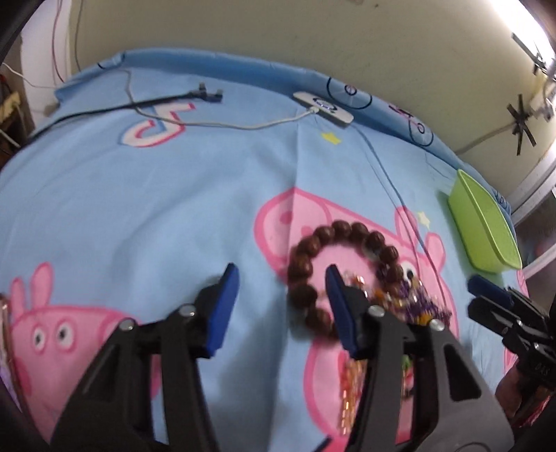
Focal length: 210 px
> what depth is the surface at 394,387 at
around 1.6 inches
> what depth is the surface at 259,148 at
around 7.9 inches
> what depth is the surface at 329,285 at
around 4.2 inches
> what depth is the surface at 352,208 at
around 7.6 inches
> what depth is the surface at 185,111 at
around 8.4 inches
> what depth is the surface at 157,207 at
around 5.4 inches
